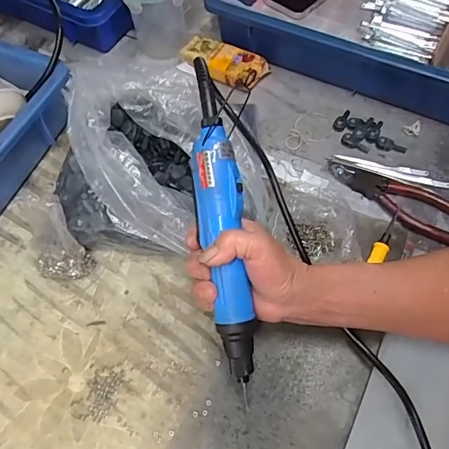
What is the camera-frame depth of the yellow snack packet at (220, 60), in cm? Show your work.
Opposite edges: (181, 48), (265, 76)
True size across the line of sight ≈ 11.7 cm
Size in pixels = √((265 - 181)² + (76 - 48)²) = 89 px
Focal length ≈ 420 px
Distance = focal length × true size / size in pixels = 420 × 11.7 / 89 = 55.2 cm
